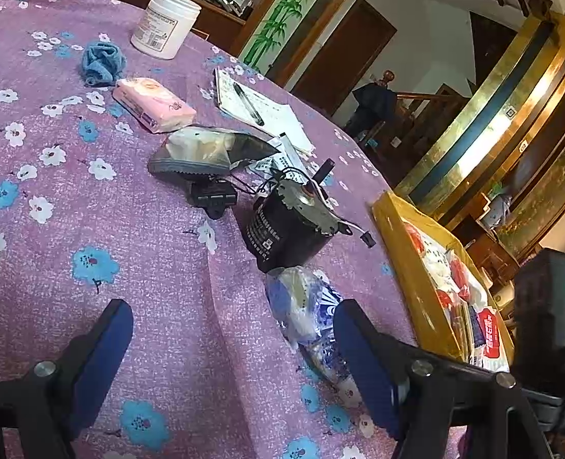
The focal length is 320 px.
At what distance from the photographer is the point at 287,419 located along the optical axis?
15.5 cm

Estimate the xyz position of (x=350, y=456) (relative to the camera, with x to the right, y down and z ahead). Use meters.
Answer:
(0.049, 0.142, 0.160)

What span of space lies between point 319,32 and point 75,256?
1.368m

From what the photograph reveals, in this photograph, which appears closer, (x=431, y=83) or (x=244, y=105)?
(x=244, y=105)

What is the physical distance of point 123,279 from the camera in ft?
0.504

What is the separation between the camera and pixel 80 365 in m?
0.065

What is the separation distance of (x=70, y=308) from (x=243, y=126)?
351 mm

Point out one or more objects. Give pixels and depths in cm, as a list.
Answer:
- grey pouch (203, 154): 21.9 cm
- blue cloth (100, 61): 25.3 cm
- pink tissue pack (151, 110): 25.9 cm

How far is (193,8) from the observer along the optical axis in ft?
1.310

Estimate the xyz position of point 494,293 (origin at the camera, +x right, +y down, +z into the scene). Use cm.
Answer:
(303.0, 90.2, 365.7)

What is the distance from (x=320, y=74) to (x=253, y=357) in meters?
5.257

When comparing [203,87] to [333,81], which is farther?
[333,81]

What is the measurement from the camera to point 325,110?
5.139 meters

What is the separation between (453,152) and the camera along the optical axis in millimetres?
2060

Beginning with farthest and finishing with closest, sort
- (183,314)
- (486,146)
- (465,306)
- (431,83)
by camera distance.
(431,83)
(486,146)
(465,306)
(183,314)

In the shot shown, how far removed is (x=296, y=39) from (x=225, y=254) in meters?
1.335

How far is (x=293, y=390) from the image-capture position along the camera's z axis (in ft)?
0.568

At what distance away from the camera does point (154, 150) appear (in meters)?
0.252
